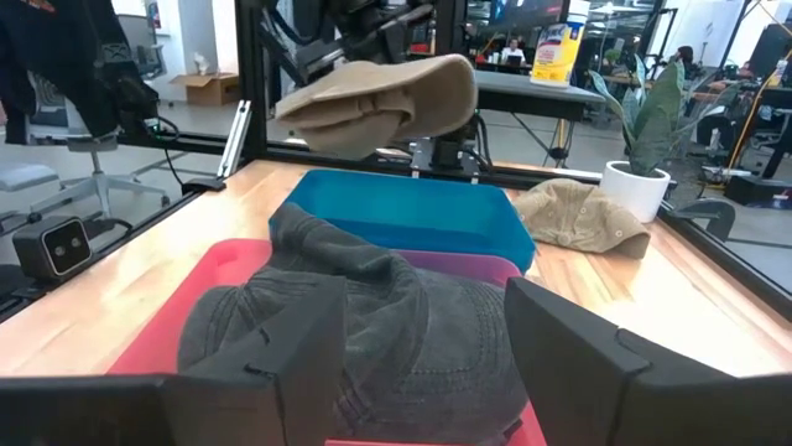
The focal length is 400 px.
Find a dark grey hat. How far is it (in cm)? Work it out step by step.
Location: (430, 390)
Edge pixels: (334, 417), (399, 255)
Apparent span = sqrt((399 - 334)^2 + (417 - 255)^2) = 175 px
Physical span: about 10.5 cm
Depth = focal length * physical span / apparent span = 400 * 10.5 / 175 = 24.0 cm
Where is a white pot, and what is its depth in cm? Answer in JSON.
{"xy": [636, 191], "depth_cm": 62.2}
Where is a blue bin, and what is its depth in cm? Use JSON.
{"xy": [436, 216], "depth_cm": 53.7}
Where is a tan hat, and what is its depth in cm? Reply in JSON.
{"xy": [573, 218], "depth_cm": 56.2}
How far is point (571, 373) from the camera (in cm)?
7.5
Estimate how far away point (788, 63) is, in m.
3.184
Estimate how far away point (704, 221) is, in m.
0.627
